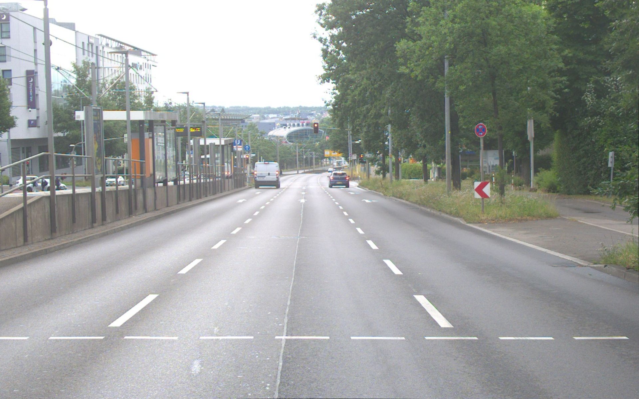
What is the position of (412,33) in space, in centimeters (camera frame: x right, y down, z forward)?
(369, -625, 4427)

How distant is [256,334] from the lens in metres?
11.0

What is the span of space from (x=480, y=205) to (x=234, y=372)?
27.5m

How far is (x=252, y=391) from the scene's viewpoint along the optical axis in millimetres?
8103

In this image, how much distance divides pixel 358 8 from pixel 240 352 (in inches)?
1370

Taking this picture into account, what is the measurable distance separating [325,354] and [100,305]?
4527 millimetres

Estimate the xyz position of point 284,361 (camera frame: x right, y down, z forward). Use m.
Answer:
(-0.27, 1.35, 9.33)

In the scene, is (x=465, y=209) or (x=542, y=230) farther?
(x=465, y=209)

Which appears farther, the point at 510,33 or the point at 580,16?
the point at 580,16

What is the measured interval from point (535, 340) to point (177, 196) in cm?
3521

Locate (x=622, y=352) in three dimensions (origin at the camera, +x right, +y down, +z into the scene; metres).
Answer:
(2.71, 1.39, 10.11)

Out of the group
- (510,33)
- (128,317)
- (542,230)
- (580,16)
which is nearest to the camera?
(128,317)

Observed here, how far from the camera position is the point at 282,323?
466 inches

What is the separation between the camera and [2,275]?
17066 millimetres

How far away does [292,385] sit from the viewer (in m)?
8.41

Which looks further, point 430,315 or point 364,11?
point 364,11

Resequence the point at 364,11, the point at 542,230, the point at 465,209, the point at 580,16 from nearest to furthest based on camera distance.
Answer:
the point at 542,230, the point at 465,209, the point at 364,11, the point at 580,16

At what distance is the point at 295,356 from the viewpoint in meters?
9.63

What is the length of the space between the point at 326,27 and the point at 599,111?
39.6 feet

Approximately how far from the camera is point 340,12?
44.0 metres

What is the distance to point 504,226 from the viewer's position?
31567 mm

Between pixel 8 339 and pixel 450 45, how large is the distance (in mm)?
27063

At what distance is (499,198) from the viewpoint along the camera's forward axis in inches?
1442
